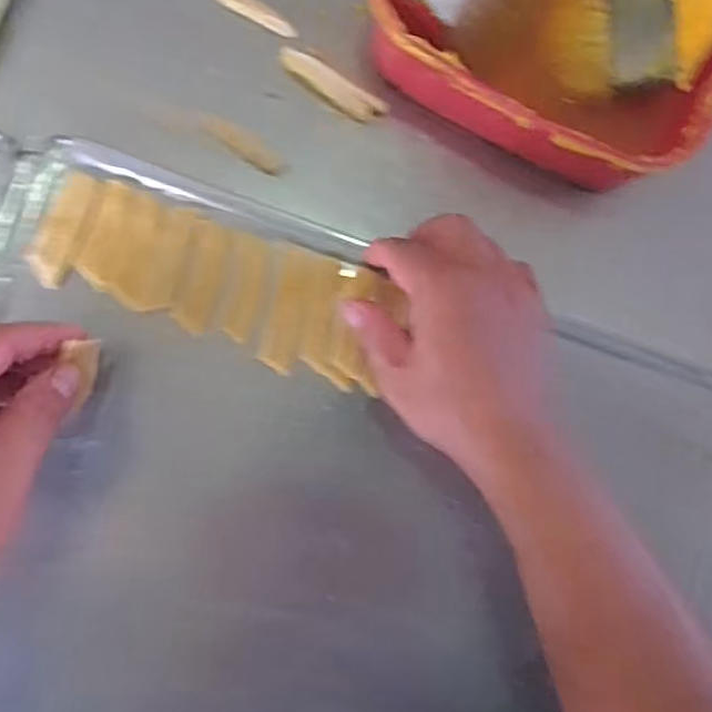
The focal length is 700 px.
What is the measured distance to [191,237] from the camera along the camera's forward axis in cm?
38.5

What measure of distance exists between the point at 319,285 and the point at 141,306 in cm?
9.6

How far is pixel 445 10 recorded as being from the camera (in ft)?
1.207

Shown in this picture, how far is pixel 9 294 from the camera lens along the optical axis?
0.376 metres

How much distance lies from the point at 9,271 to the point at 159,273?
3.01 inches

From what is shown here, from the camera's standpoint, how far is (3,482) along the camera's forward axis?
28.7cm

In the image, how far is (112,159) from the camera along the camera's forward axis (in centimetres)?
39.1

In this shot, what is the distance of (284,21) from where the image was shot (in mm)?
415

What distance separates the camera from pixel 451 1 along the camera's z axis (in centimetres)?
36.8

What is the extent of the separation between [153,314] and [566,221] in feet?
0.840

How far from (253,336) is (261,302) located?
1.9cm

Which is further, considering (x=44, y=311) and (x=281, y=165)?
(x=281, y=165)

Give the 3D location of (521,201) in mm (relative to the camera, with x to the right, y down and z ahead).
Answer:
(104, -98, 434)

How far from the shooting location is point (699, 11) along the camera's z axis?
37.1cm

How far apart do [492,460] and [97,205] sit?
9.73 inches

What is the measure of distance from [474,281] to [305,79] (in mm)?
182

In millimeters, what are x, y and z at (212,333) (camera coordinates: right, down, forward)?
(-78, -13, 387)

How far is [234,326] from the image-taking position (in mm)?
387

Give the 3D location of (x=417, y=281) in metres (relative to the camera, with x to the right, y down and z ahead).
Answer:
(0.029, -0.035, 0.324)
